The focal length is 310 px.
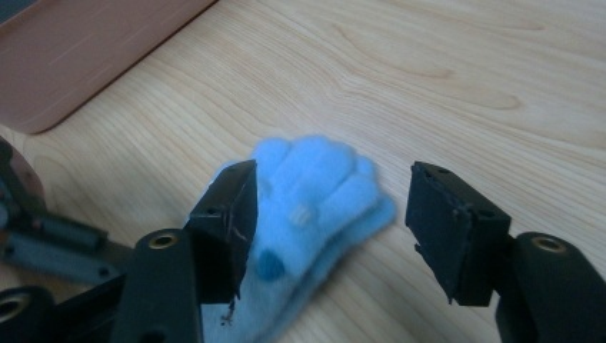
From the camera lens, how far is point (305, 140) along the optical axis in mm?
179

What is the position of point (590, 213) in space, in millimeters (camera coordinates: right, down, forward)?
(130, 19, 139)

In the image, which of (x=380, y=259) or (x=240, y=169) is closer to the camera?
(x=240, y=169)

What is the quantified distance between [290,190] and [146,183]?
0.348 feet

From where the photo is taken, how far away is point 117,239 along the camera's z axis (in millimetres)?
184

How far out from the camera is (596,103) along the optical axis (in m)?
0.163

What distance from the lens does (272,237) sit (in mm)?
137

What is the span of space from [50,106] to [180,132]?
0.365 ft

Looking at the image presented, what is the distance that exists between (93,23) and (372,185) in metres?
0.230

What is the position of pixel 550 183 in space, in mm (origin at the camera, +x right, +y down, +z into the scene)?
(120, 6, 149)

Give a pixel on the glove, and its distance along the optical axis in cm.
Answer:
(315, 193), 15.2 cm

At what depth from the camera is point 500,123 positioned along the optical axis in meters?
0.169

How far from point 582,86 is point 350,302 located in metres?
0.172

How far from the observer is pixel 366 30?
8.93 inches

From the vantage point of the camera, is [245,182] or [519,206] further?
[519,206]

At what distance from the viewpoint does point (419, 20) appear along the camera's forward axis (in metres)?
0.221

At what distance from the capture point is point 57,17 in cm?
20.7

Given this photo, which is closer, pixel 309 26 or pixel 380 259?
pixel 380 259
